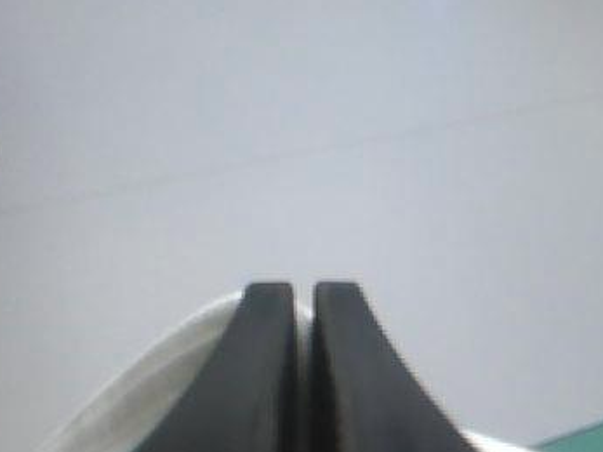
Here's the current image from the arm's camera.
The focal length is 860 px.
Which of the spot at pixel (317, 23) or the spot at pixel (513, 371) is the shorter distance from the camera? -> spot at pixel (513, 371)
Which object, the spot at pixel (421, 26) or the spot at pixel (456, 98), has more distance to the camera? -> spot at pixel (421, 26)
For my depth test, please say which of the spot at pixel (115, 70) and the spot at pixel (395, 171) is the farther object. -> spot at pixel (115, 70)
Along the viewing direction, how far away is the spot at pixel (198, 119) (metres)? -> 2.41
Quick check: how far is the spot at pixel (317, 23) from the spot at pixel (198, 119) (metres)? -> 0.80
